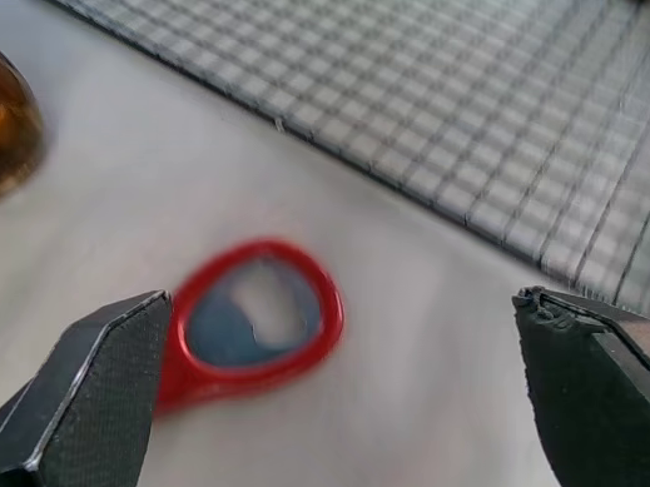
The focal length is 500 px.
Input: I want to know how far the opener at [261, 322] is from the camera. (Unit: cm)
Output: 14.6 cm.
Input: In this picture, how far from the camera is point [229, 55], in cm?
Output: 20.5 cm.
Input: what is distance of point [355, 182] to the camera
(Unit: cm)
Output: 17.8 cm.
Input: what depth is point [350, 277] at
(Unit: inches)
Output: 6.2 in.
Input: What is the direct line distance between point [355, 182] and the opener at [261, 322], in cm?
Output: 6.3 cm.
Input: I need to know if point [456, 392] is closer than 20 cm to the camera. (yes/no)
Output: Yes.
